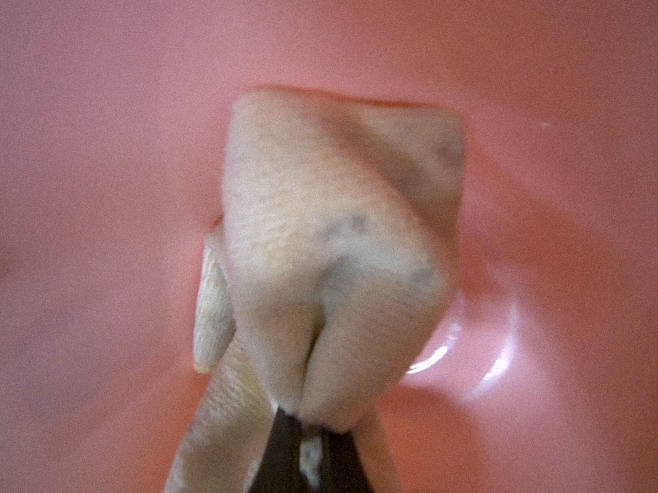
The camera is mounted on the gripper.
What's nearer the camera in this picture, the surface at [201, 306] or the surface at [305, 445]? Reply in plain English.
That's the surface at [305, 445].
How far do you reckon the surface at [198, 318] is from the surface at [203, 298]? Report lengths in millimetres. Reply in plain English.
~11 millimetres
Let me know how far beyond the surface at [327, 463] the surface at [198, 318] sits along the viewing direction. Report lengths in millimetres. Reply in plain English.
58 millimetres more distance.
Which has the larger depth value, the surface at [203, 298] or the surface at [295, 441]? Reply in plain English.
The surface at [203, 298] is more distant.
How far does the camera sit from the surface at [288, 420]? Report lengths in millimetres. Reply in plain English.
Estimated at 81 millimetres.
